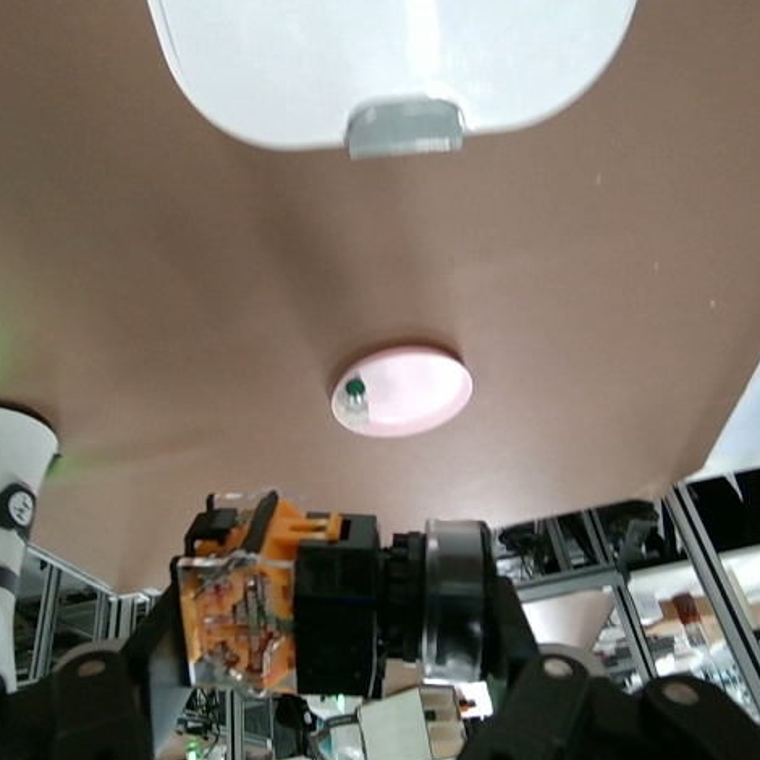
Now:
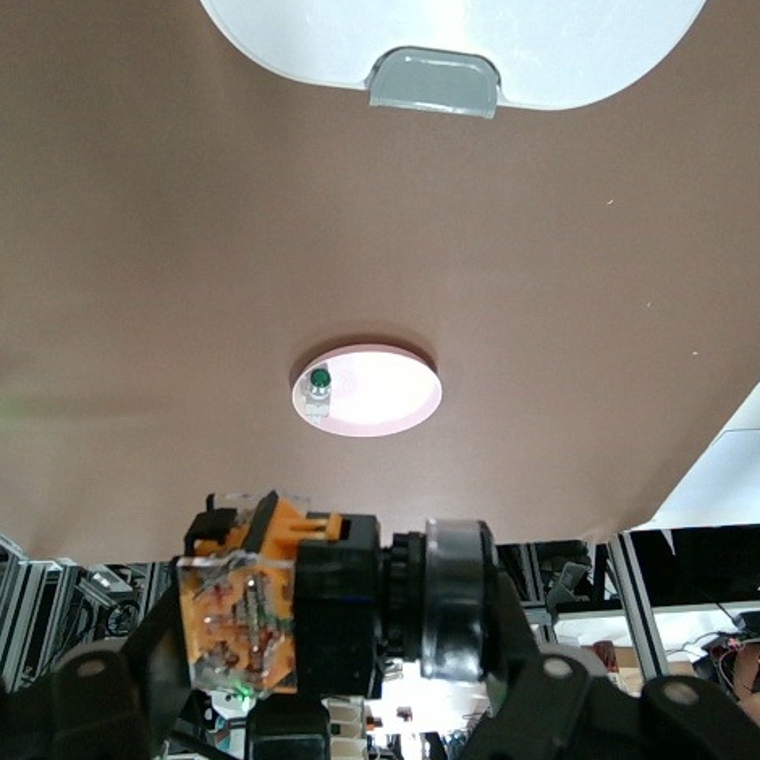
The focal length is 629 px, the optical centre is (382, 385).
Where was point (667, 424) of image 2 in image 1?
[699, 375]
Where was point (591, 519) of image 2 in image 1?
[641, 478]
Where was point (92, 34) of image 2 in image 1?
[100, 126]
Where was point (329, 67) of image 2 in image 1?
[308, 133]
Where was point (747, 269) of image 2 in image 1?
[747, 216]
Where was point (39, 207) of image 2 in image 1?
[78, 281]
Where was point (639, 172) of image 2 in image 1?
[620, 147]
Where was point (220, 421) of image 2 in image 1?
[270, 441]
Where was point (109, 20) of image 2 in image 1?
[111, 111]
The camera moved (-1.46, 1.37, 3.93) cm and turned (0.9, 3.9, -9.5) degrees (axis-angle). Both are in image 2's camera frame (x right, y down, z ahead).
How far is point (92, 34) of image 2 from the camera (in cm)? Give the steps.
In image 1: (100, 126)
Lens distortion: small
Without the rotation = (100, 126) rotated by (-0.9, -3.9, 9.5) degrees = (97, 82)
Shift in y = 82 - 34 = 48 px
Pixels from centre = 82 - 385 = -303 px
Depth = (focal length * move down - pixels from centre * move ahead) / shift = (629 * 1.37 - (-303) * 3.93) / 48 = (861.73 - (-1190.79)) / 48 = 2052.52 / 48 = 42.8 cm
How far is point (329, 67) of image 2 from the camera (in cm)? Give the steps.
In image 1: (308, 133)
Lens distortion: small
Without the rotation = (308, 133) rotated by (-0.9, -3.9, 9.5) degrees = (307, 130)
Shift in y = 130 - 67 = 63 px
Pixels from centre = 130 - 385 = -255 px
Depth = (focal length * move down - pixels from centre * move ahead) / shift = (629 * 1.37 - (-255) * 3.93) / 63 = (861.73 - (-1002.15)) / 63 = 1863.88 / 63 = 29.6 cm
